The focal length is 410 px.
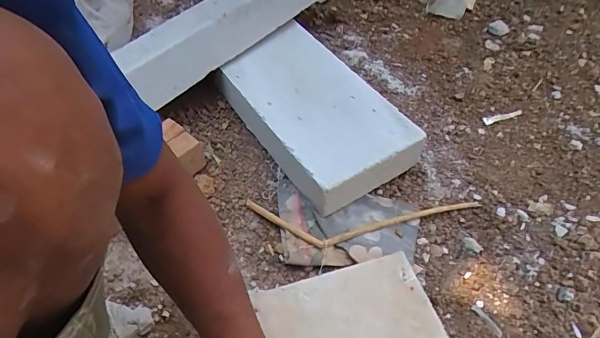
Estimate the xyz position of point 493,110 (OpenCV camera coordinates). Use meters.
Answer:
(0.372, -0.112, 0.781)

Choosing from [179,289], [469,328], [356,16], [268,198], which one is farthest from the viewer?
[356,16]

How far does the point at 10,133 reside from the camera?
0.139 metres

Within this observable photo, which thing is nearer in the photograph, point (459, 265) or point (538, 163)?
point (459, 265)

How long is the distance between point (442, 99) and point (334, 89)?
0.826 ft

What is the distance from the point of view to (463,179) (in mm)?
679

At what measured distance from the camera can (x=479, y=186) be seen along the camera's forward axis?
2.201 ft

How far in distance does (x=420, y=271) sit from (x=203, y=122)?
44.6cm

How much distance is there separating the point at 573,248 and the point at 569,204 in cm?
8.6

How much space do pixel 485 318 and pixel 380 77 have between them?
49.4 cm

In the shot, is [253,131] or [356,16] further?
[356,16]

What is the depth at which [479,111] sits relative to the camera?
30.75 inches

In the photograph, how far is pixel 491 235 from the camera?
2.028 feet

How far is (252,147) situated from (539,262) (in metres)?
0.482

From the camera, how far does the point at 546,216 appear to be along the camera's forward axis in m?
0.641

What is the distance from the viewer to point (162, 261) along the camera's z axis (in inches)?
14.66

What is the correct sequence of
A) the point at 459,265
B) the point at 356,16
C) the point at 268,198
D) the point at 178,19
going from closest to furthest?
the point at 459,265 → the point at 268,198 → the point at 178,19 → the point at 356,16

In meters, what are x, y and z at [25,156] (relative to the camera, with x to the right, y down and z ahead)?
(-0.096, -0.004, 0.142)

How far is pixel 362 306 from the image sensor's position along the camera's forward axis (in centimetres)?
51.9

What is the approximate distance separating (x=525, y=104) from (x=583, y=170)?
163 millimetres

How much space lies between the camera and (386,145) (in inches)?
23.71

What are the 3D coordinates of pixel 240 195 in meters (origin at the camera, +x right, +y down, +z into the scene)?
(-0.095, 0.043, 0.649)
